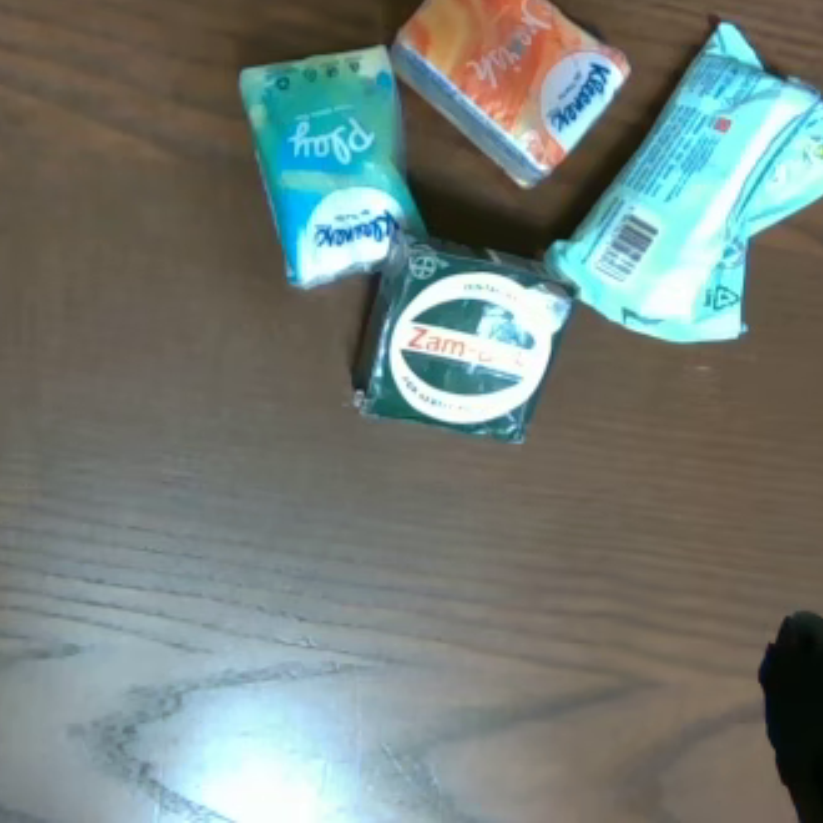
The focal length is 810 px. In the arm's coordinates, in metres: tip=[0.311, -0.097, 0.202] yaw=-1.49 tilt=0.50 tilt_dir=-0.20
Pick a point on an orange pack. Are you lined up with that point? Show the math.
Orange pack: at (519, 76)
Going straight down, the gripper lands at: (279, 476)
Gap right in the image: about 0.080 m
Gap up in the image: about 0.143 m
Image right, in the arm's axes = (cos(yaw), sin(yaw)) = (cos(-1.49), sin(-1.49)) = (0.081, -0.997)
Image up, in the arm's axes = (-sin(yaw), cos(yaw)) = (0.997, 0.081)
Move = gap right * image right + gap up * image up = 0.080 * (0.081, -0.997) + 0.143 * (0.997, 0.081) = (0.149, -0.068) m
New position = tip + move = (0.311, -0.097) + (0.149, -0.068) = (0.460, -0.165) m
Length of the move = sqrt(0.149^2 + (-0.068)^2) = 0.164 m
Lined up (within 0.02 m)? 0.164 >= 0.02, so no
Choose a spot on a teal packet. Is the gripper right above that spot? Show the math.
Teal packet: at (751, 148)
Going straight down, the gripper lands at: (279, 476)
Gap right in the image: about 0.164 m
Gap up in the image: about 0.121 m
Image right, in the arm's axes = (cos(yaw), sin(yaw)) = (cos(-1.49), sin(-1.49)) = (0.081, -0.997)
Image up, in the arm's axes = (-sin(yaw), cos(yaw)) = (0.997, 0.081)
Move = gap right * image right + gap up * image up = 0.164 * (0.081, -0.997) + 0.121 * (0.997, 0.081) = (0.134, -0.154) m
New position = tip + move = (0.311, -0.097) + (0.134, -0.154) = (0.445, -0.251) m
Length of the move = sqrt(0.134^2 + (-0.154)^2) = 0.204 m
Lined up (within 0.02 m)? 0.204 >= 0.02, so no
